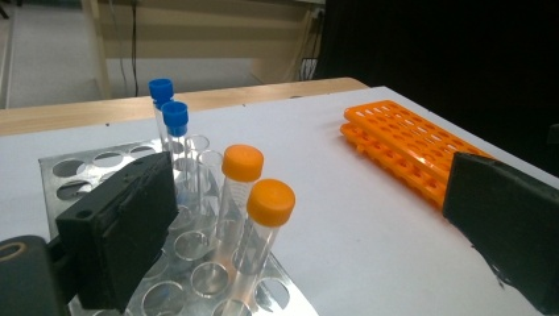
Which way do you tap the orange cap at (270, 204), left or right in this view, to close the gap between it and the blue cap at (173, 108)?
Answer: left
From the camera's view, would pushing the blue cap at (173, 108) on its left side make it slide toward the orange cap at (270, 204)?
Answer: yes
